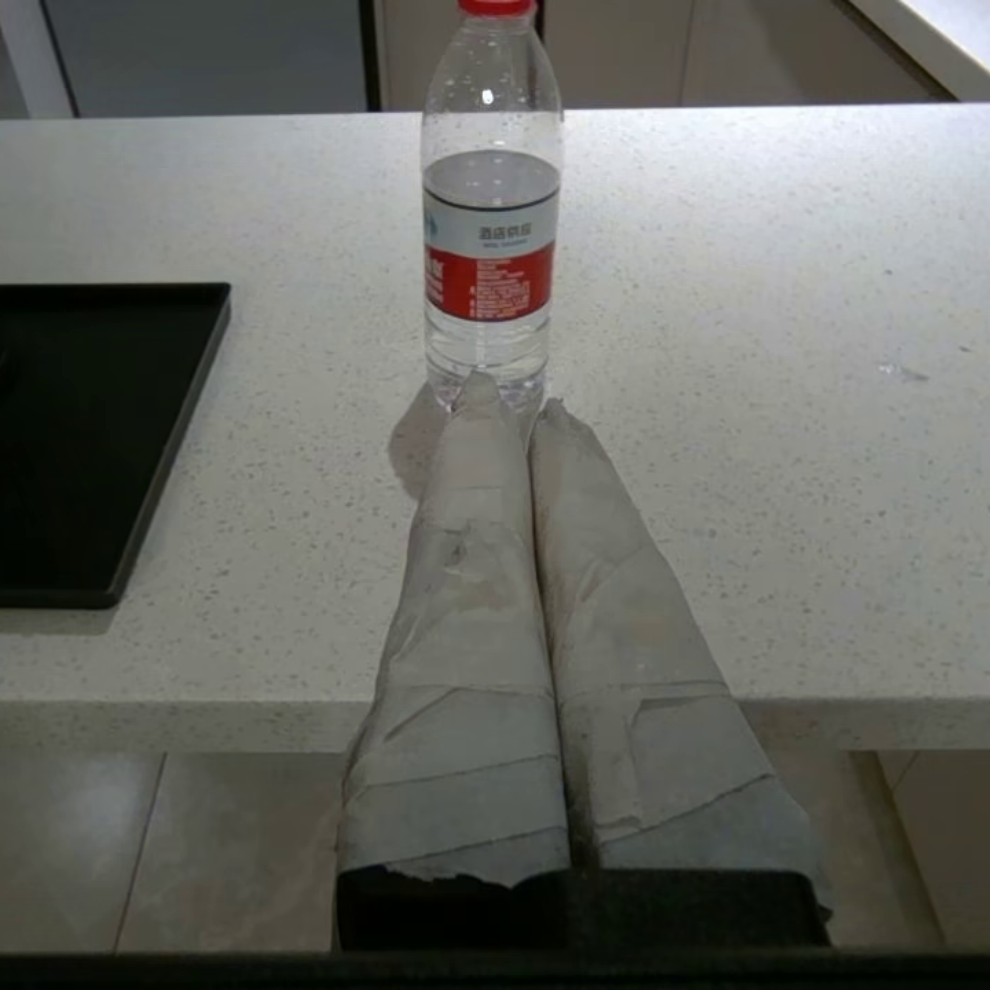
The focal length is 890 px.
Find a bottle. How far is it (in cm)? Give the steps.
Location: (490, 125)
Edges: (424, 204), (557, 204)
Apparent span = 557 - 424 = 133 px
Actual span ~ 6.0 cm
Distance = focal length * actual span / apparent span = 890 * 6.0 / 133 = 40.2 cm
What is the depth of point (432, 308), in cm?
43.6
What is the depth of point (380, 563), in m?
0.397
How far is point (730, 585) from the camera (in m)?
0.386
